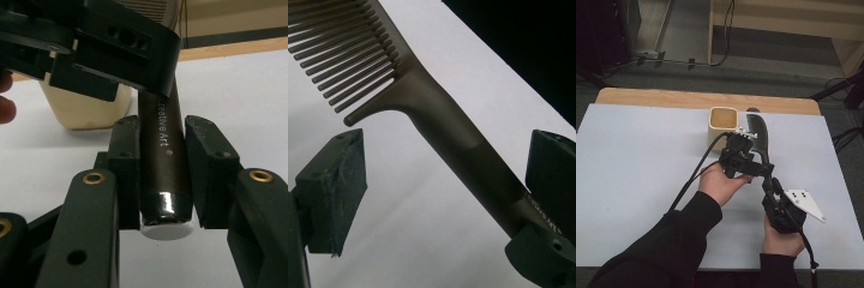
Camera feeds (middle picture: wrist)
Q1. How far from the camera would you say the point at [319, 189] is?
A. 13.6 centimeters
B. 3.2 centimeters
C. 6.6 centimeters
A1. C

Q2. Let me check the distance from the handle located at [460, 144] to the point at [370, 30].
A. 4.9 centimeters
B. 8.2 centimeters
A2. A

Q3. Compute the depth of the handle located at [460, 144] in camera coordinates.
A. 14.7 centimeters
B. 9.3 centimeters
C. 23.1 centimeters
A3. B

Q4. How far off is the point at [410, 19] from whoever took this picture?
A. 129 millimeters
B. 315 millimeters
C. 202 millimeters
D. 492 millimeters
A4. B

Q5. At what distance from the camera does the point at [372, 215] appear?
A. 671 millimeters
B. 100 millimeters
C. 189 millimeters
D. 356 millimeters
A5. C

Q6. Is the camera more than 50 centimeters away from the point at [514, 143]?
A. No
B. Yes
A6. A

